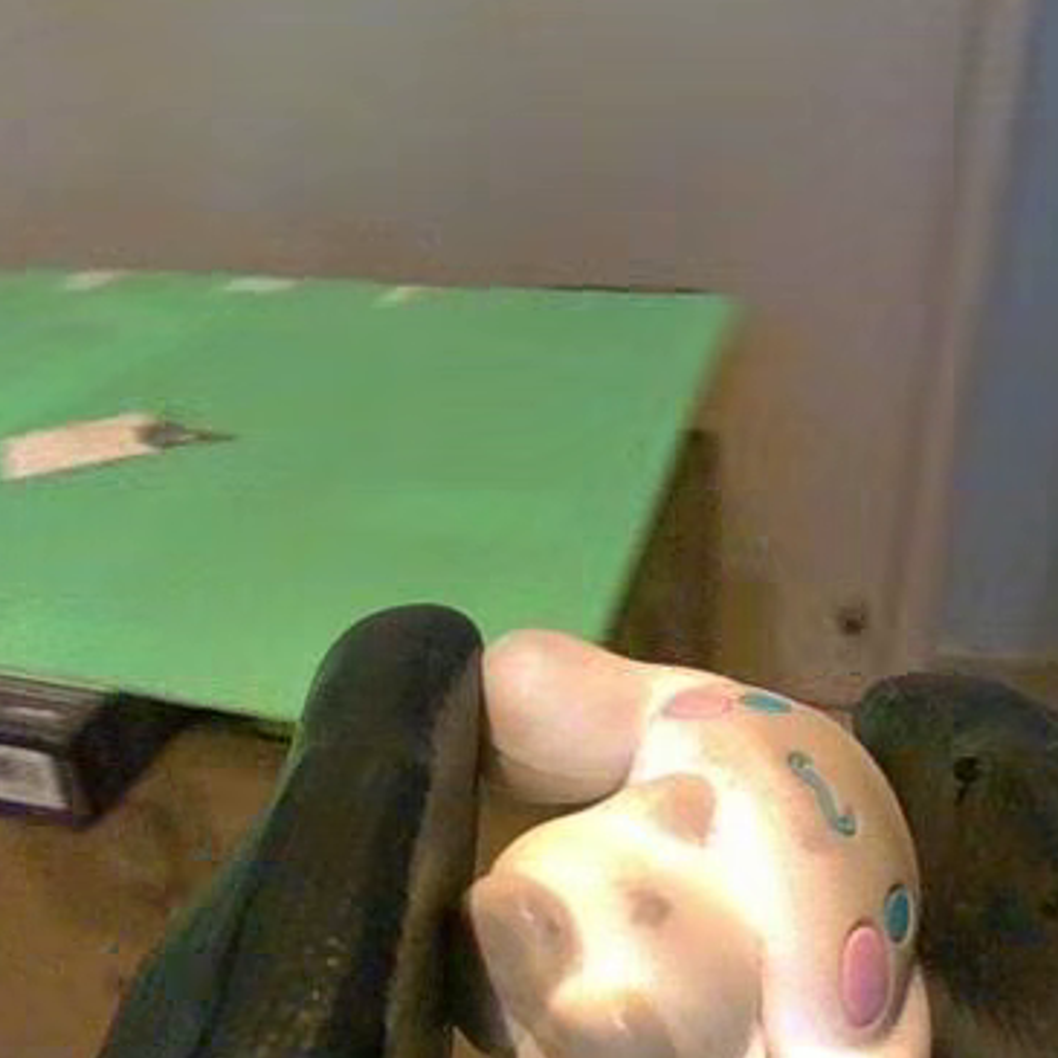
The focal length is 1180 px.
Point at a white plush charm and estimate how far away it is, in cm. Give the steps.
Position in the image: (682, 920)
Edges: (470, 964), (929, 996)
Size in pixels = sqrt((929 - 470)**2 + (996 - 964)**2) = 460 px
True size ~ 3.3 cm
Depth = focal length * true size / size in pixels = 1180 * 3.3 / 460 = 8.5 cm
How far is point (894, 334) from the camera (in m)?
0.947
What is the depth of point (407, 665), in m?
0.090
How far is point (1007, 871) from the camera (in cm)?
7.4
